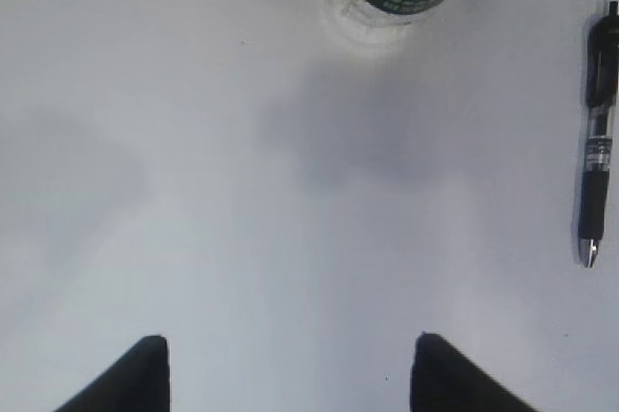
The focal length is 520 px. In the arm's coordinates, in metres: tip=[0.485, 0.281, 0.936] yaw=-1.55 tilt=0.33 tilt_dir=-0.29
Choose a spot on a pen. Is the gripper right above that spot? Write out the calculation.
Pen: pixel (598, 138)
Where the gripper would land: (256, 278)
Offset right in the image ≈ 0.190 m
Offset up in the image ≈ 0.078 m
Image right, in the arm's axes = (cos(yaw), sin(yaw)) = (cos(-1.55), sin(-1.55)) = (0.021, -1.000)
Image up, in the arm's axes = (-sin(yaw), cos(yaw)) = (1.000, 0.021)
Move = offset right · image right + offset up · image up = 0.190 · (0.021, -1.000) + 0.078 · (1.000, 0.021) = (0.082, -0.188) m
Goal = tip + move = (0.485, 0.281) + (0.082, -0.188) = (0.567, 0.093) m
Length of the move = √(0.082² + (-0.188)²) = 0.205 m
Lined up (within 0.02 m)? 0.205 ≥ 0.02, so no
